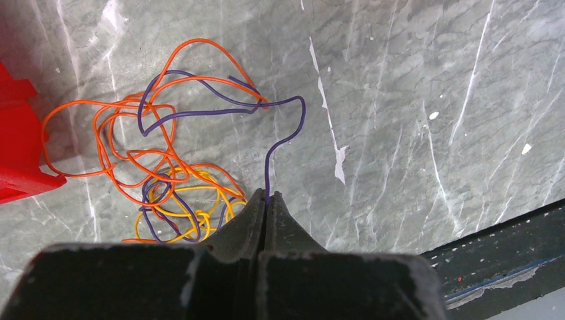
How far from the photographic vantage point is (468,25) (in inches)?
8.23

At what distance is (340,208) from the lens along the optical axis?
243 millimetres

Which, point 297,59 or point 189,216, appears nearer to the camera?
point 297,59

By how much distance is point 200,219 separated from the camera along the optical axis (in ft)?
0.726

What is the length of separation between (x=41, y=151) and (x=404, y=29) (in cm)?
25.9

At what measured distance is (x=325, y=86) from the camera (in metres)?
0.205

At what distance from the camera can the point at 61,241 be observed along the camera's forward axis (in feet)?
0.684

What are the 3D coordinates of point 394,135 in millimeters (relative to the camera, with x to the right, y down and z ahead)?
(90, -21, 229)

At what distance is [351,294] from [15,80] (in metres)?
0.209

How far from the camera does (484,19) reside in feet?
0.688

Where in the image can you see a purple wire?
(290, 137)

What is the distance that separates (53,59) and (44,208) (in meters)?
0.102

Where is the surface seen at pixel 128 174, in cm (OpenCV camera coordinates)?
(-10.7, 0.9, 20.1)

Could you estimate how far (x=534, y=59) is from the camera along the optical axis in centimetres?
22.9

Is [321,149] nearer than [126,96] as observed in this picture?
No

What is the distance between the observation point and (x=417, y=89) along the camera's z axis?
0.718 feet

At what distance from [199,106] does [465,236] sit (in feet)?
0.916

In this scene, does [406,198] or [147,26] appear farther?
[406,198]
